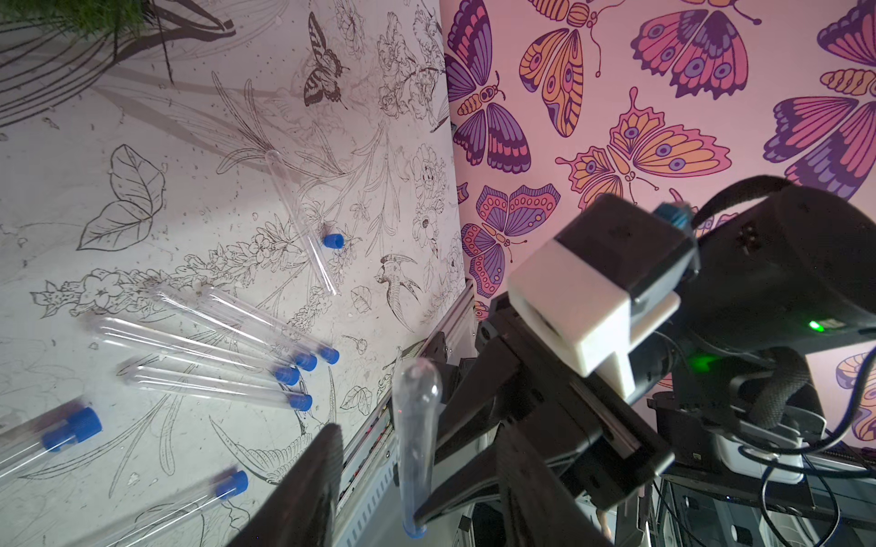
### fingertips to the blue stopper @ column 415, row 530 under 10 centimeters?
yep

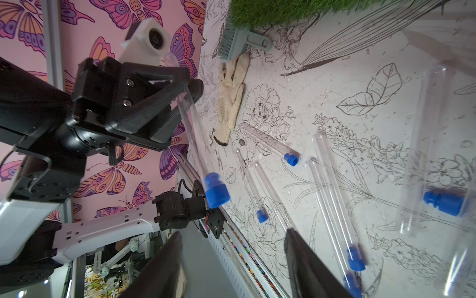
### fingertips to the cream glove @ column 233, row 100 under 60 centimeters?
yep

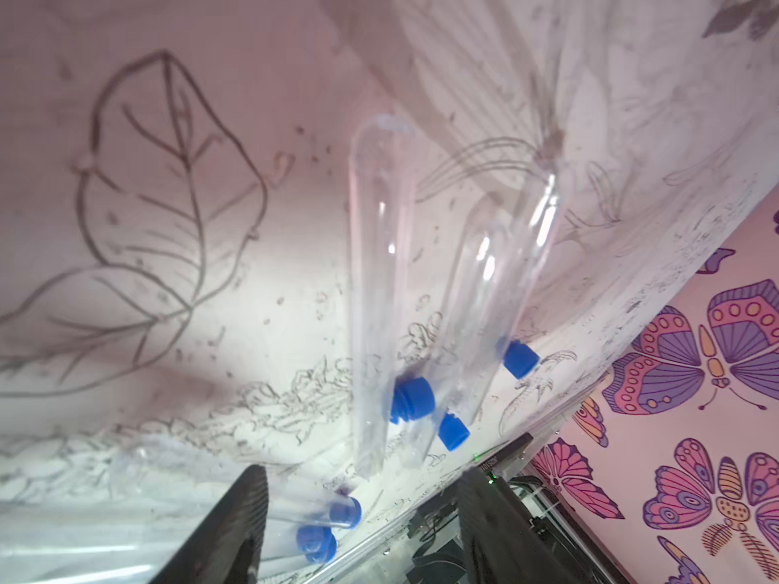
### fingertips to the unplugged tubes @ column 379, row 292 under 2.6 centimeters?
nope

